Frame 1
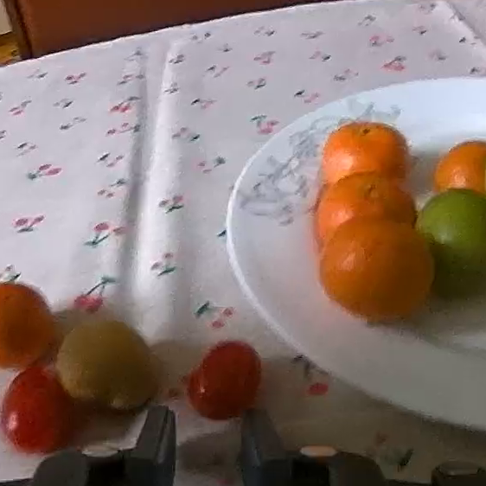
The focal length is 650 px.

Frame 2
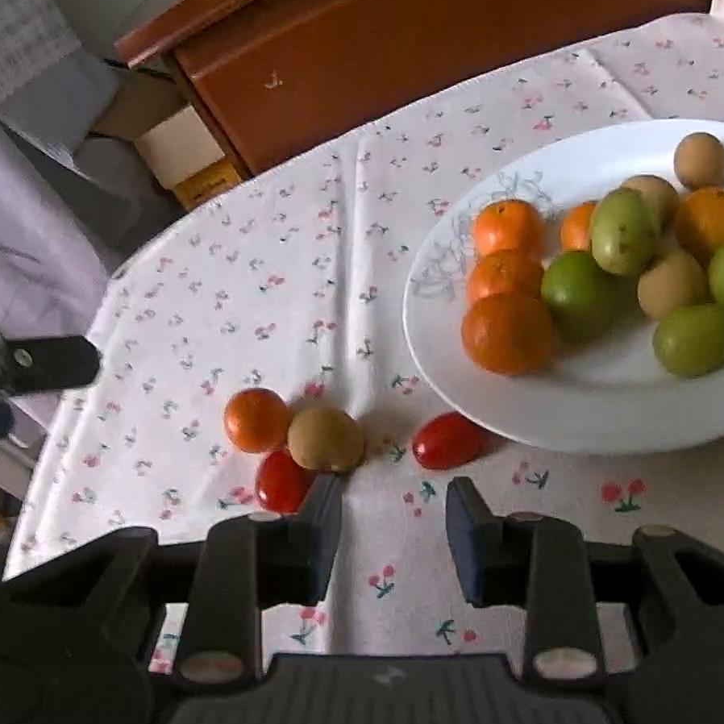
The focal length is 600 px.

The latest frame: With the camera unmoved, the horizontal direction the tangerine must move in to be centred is left.
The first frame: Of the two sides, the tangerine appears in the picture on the left.
